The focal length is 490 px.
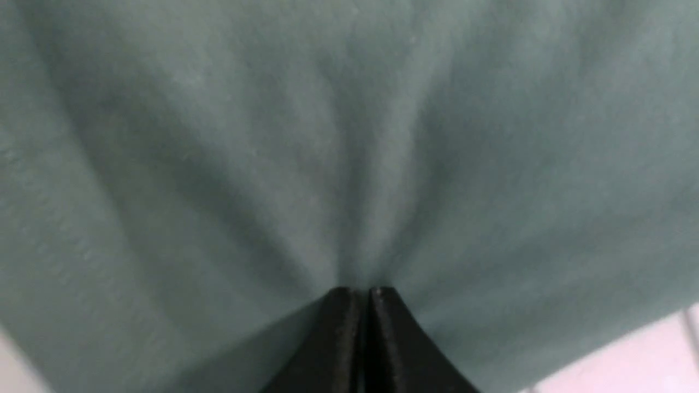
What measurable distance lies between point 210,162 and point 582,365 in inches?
4.86

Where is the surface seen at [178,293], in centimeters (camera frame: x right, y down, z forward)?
(-4.7, 2.5, 13.4)

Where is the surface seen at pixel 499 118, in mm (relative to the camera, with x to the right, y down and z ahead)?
(39, -22, 130)

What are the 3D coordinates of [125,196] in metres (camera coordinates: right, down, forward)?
(-0.059, -0.002, 0.130)

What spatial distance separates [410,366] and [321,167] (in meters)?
0.062

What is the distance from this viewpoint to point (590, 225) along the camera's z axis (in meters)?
0.139

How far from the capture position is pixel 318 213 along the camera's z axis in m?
0.131

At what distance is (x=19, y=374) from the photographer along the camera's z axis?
0.129 meters

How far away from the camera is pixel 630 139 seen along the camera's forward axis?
0.445ft

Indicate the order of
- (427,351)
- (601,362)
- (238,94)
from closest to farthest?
(427,351), (238,94), (601,362)

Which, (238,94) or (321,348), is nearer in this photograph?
(321,348)

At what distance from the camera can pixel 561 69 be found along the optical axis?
0.129 metres

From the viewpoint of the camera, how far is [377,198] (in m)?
0.130

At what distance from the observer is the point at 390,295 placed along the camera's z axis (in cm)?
11.2

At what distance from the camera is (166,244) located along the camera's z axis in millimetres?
132

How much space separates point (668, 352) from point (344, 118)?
121 mm

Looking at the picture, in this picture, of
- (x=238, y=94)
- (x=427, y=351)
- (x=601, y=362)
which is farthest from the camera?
(x=601, y=362)

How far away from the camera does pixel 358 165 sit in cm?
12.9

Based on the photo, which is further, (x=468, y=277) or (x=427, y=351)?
(x=468, y=277)

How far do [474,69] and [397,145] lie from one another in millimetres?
28

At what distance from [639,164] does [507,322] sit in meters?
0.057

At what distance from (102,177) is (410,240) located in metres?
0.082
